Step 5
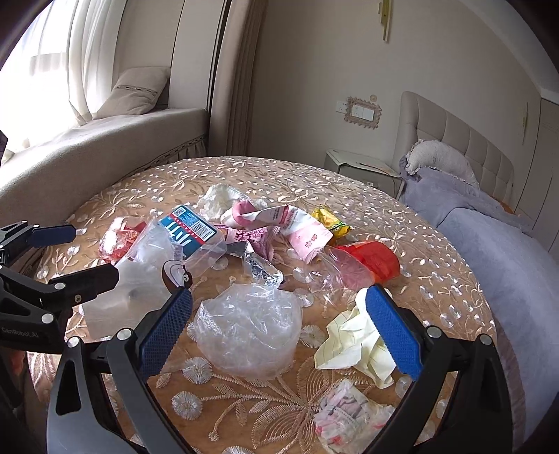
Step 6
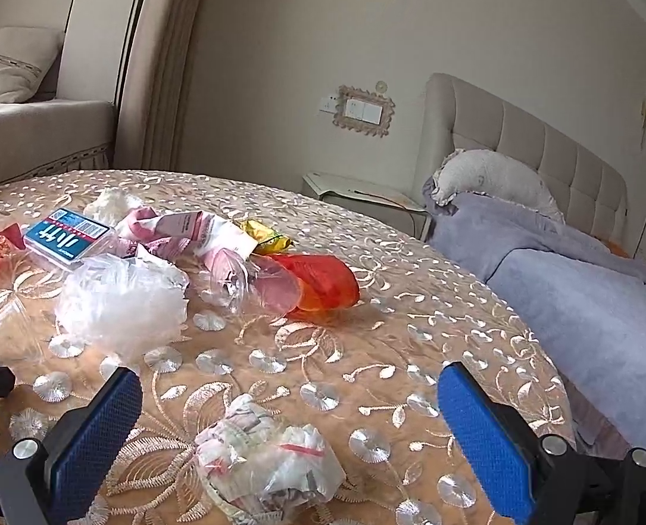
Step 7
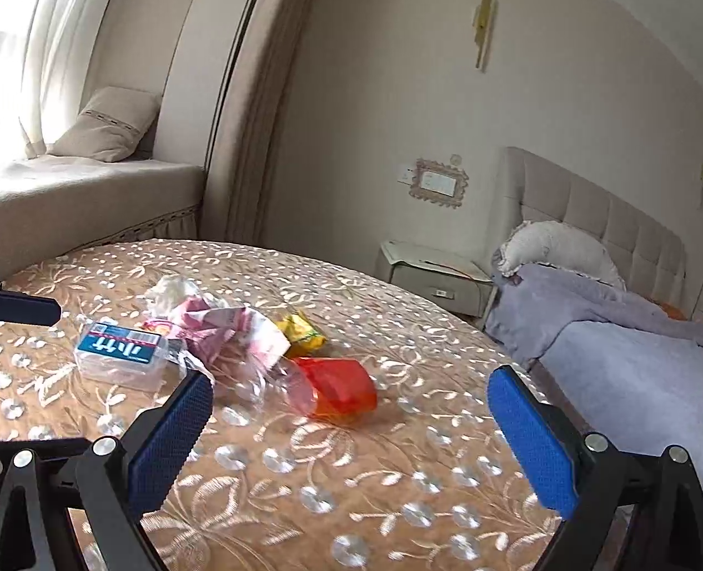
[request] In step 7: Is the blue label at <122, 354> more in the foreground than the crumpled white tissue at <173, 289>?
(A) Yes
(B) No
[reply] A
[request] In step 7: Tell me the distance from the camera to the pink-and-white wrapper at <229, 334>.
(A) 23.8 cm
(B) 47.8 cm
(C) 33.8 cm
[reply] C
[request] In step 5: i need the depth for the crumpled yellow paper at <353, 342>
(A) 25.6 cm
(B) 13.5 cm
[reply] B
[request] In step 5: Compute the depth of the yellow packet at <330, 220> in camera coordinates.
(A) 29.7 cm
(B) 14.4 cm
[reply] A
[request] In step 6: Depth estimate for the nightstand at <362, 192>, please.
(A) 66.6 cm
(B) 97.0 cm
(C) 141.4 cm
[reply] C
